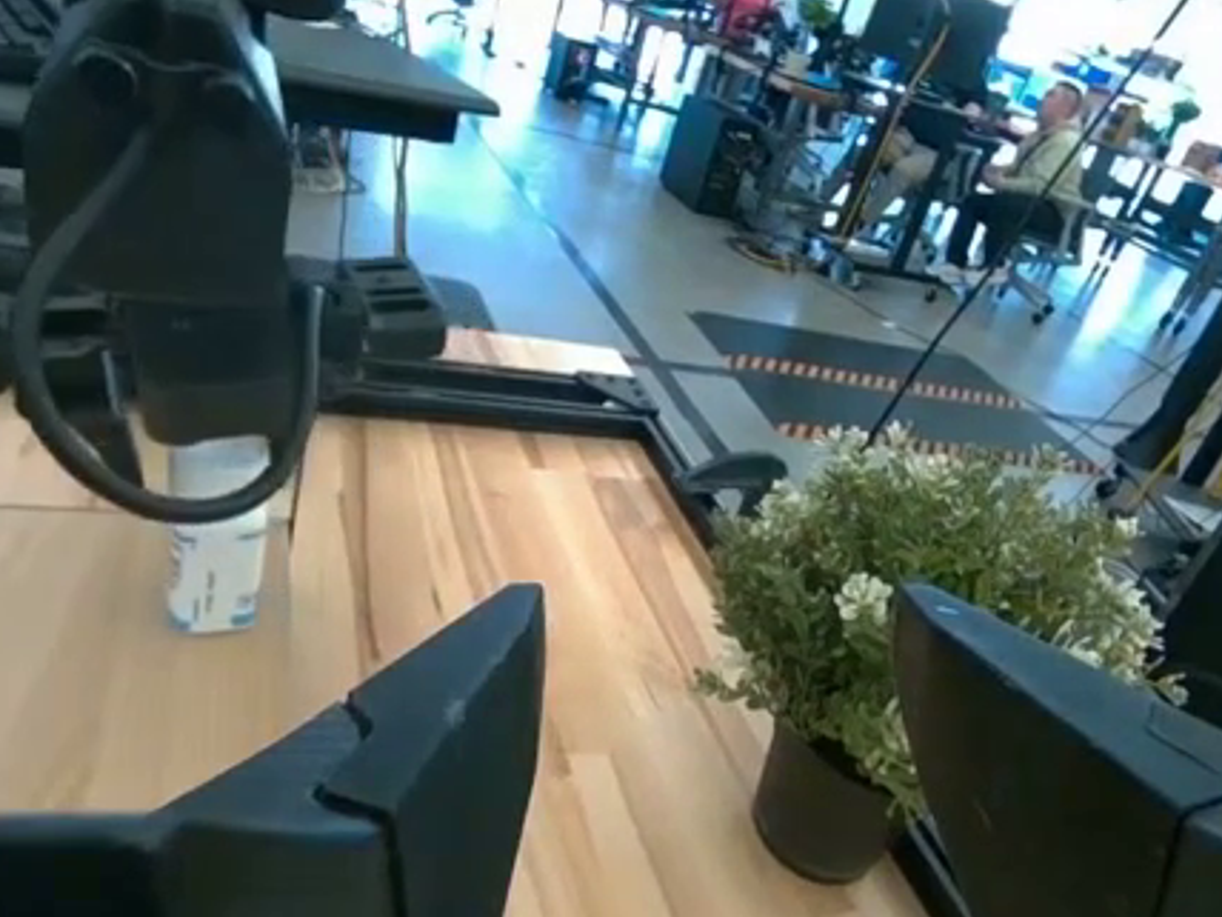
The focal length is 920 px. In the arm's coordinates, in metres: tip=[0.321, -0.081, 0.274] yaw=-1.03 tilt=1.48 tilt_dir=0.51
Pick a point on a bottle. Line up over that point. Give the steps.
Bottle: at (221, 552)
Where the gripper would land: below the picture
Gap right in the picture ≈ -0.144 m
Gap up in the picture ≈ 0.238 m
Picture right, in the arm's axes = (cos(yaw), sin(yaw)) = (cos(-1.03), sin(-1.03)) = (0.515, -0.857)
Picture up, in the arm's axes = (-sin(yaw), cos(yaw)) = (0.857, 0.515)
Move = gap right × picture right + gap up × picture up = -0.144 × (0.515, -0.857) + 0.238 × (0.857, 0.515) = (0.130, 0.246) m
New position = tip + move = (0.321, -0.081) + (0.130, 0.246) = (0.451, 0.165) m
Distance to move = √(0.130² + 0.246²) = 0.278 m
Lined up before the move (within 0.02 m)? 0.278 ≥ 0.02, so no
